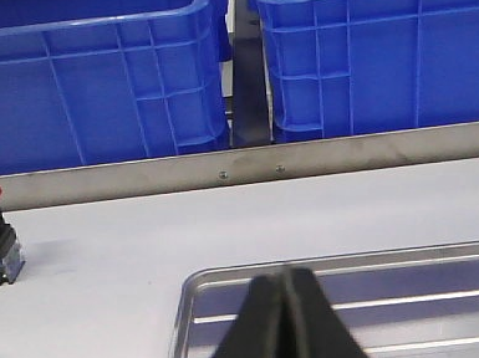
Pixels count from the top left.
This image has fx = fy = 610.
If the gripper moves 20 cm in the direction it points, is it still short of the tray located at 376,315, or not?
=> Yes.
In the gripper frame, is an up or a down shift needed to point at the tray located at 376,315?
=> Shift down.
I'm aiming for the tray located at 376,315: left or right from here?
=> For the tray located at 376,315, it's right.
